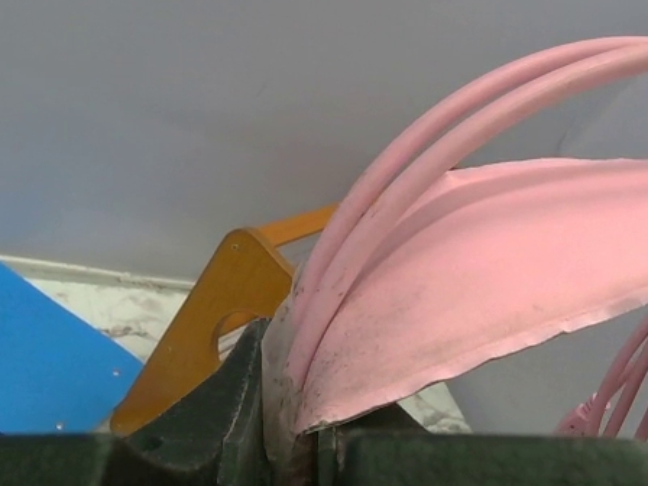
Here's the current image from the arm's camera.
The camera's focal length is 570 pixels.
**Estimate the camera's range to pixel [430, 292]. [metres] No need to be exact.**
About 0.10 metres.

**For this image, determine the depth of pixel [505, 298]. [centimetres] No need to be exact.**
About 9 centimetres.

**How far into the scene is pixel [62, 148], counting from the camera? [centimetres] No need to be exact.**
About 59 centimetres.

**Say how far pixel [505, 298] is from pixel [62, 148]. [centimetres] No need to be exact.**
About 60 centimetres.

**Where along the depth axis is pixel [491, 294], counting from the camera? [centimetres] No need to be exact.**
About 9 centimetres.

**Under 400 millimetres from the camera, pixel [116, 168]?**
No.

